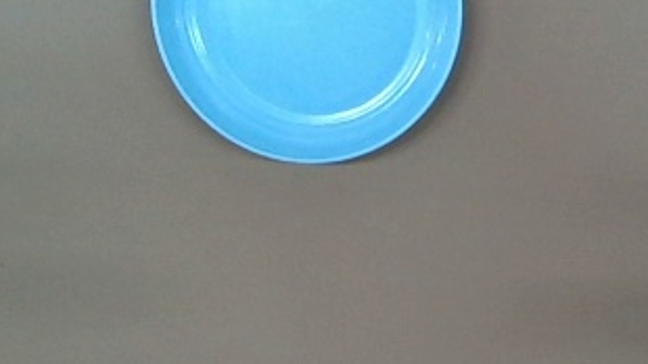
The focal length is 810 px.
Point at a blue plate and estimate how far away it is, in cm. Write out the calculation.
Position in the image: (306, 3)
Opposite edges: (151, 5), (463, 5)
Apparent size = 463 - 151 = 312 px
Actual size ~ 20.0 cm
Depth = focal length * actual size / apparent size = 810 * 20.0 / 312 = 51.9 cm
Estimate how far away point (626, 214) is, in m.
0.566
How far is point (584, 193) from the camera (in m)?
0.563
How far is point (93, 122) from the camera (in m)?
0.556
